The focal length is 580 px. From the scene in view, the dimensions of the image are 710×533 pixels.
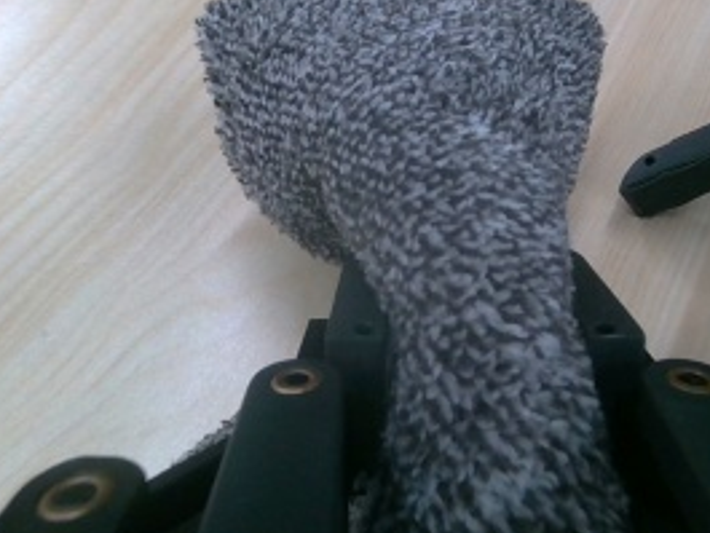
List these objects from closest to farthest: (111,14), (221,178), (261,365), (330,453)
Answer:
(330,453) → (261,365) → (221,178) → (111,14)

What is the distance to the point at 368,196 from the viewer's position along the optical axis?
83 mm

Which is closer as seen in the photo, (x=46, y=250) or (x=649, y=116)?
(x=46, y=250)

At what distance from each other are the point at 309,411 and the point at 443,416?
15mm

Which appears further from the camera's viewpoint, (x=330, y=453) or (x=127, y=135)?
(x=127, y=135)

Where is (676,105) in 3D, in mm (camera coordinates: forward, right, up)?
(201, 117, 59)

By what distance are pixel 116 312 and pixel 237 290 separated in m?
0.031

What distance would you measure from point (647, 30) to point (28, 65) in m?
0.218

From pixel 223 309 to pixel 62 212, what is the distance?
0.053 m

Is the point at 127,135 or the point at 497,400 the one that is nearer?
the point at 497,400

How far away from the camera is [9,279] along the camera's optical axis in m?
0.159

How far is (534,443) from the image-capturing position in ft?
0.202

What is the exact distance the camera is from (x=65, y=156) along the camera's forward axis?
174 millimetres

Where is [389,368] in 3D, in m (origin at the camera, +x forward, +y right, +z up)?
(0.076, 0.005, -0.013)

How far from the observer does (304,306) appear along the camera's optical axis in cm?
16.2

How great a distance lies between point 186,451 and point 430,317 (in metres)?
0.097

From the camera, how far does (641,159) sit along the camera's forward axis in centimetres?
16.6

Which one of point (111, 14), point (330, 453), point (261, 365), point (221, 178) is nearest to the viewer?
point (330, 453)

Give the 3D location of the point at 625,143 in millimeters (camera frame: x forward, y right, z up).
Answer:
(192, 93, 42)

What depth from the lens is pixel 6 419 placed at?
14.6 cm

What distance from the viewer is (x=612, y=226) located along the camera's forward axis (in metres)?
0.178

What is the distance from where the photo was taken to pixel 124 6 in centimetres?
19.8
